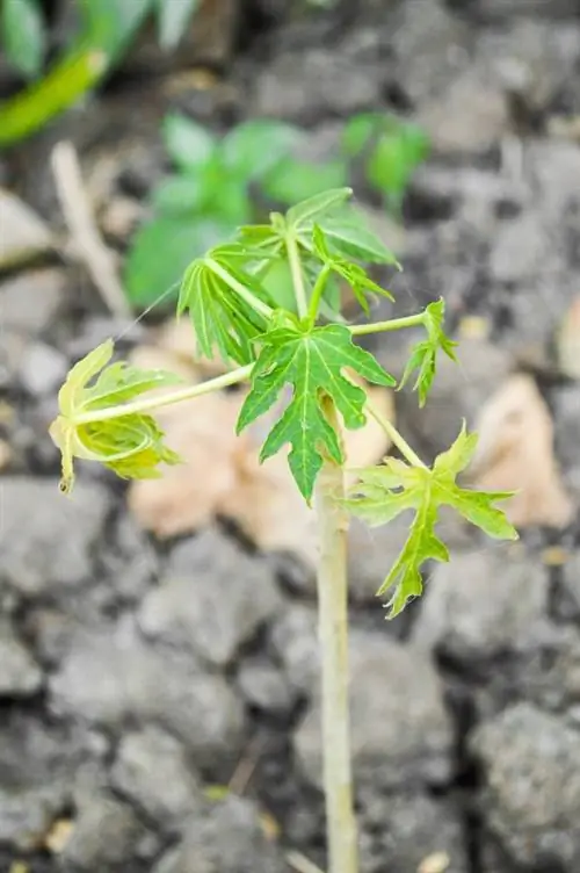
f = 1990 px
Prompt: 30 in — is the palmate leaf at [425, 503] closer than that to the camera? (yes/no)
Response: Yes.

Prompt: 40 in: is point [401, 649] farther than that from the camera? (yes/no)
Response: No.

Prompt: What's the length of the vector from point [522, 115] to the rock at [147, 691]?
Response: roughly 14.4 in

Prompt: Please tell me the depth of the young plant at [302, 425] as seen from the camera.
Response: Looks like 15.6 in.

